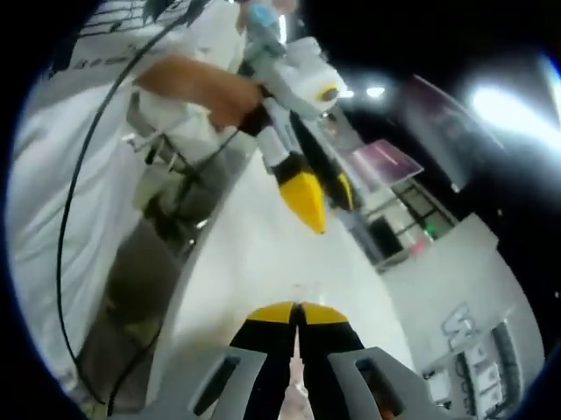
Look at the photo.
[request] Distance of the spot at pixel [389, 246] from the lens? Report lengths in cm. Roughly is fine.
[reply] 271 centimetres
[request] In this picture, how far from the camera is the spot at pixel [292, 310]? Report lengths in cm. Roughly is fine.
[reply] 10 centimetres
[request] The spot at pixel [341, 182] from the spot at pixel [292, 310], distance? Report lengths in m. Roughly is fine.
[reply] 0.15 metres
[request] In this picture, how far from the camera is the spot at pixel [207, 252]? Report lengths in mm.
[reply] 122 millimetres
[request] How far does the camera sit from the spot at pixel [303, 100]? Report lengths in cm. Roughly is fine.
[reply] 16 centimetres
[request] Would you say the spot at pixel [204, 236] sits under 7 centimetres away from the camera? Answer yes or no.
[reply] No
